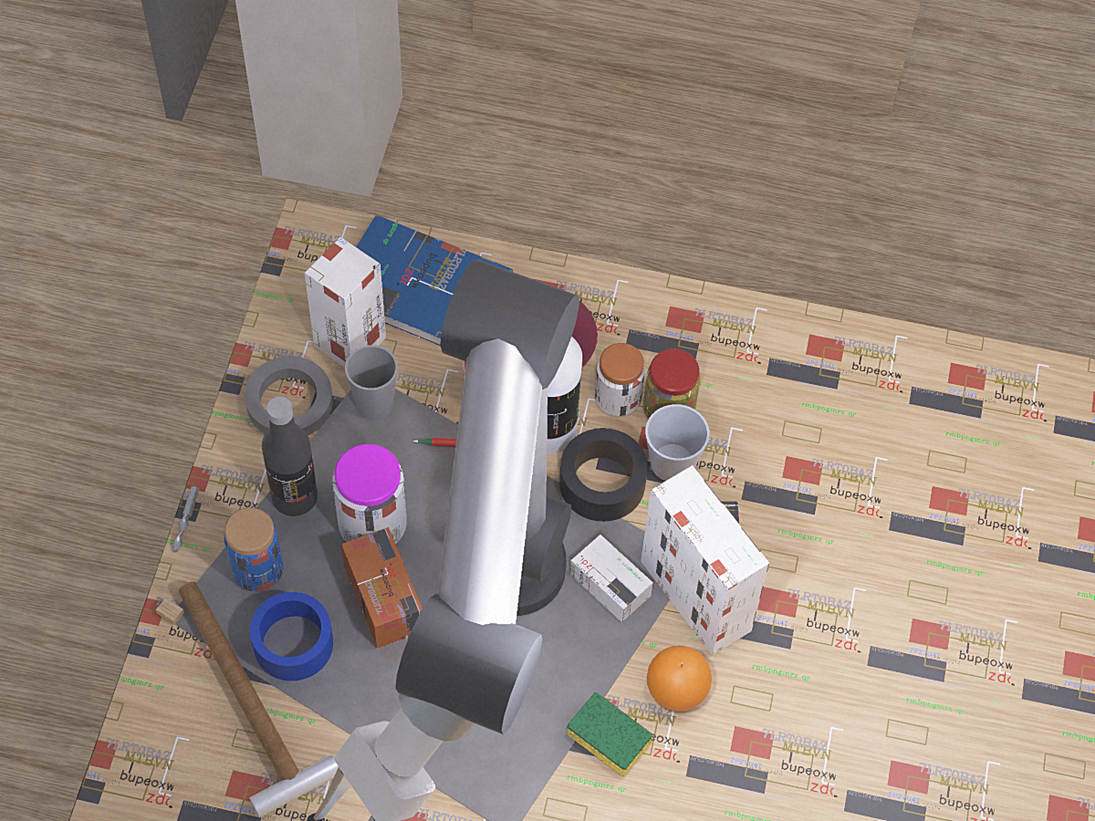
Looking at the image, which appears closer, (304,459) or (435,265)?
(304,459)

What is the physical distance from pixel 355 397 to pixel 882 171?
5.526ft

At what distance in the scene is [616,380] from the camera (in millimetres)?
2755

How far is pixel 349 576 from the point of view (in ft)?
8.84

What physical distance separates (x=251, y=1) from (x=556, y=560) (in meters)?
1.40

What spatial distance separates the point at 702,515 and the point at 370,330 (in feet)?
1.84

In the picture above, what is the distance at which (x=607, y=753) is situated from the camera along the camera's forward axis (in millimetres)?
2567

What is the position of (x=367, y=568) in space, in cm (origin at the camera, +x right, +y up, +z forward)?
(-22.4, -19.6, 263.7)

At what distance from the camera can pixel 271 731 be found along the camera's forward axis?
8.448 ft

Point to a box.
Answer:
(703, 560)

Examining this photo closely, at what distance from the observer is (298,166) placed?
402.7 centimetres

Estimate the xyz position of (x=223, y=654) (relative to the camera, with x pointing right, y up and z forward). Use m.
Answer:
(-0.400, -0.301, 2.622)

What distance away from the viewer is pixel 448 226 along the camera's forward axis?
13.247ft

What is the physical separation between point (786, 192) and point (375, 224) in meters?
1.35

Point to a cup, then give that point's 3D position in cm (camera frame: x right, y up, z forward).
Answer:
(372,380), at (-23.2, 3.9, 282.2)

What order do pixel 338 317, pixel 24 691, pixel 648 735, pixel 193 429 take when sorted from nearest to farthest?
pixel 648 735 < pixel 338 317 < pixel 24 691 < pixel 193 429

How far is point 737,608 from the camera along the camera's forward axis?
2.58 m

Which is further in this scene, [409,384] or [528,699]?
[409,384]

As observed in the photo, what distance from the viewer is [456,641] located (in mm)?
2006
